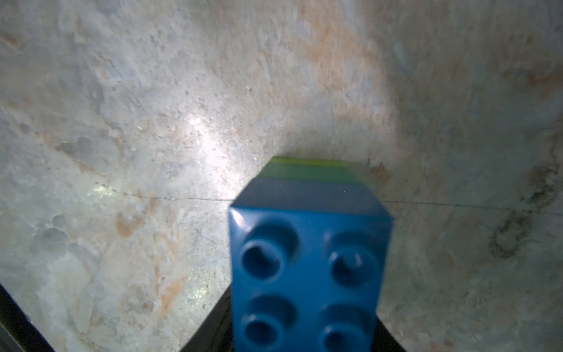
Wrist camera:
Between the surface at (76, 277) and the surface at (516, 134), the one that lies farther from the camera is the surface at (76, 277).
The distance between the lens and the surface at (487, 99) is 69 millimeters.
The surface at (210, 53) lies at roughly 73 millimeters from the camera.
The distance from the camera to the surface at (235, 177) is 85 millimeters.
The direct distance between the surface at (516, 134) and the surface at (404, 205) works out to 44 millimeters.
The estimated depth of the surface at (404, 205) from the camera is 82 millimeters.
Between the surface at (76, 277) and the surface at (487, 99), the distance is 200 millimeters.
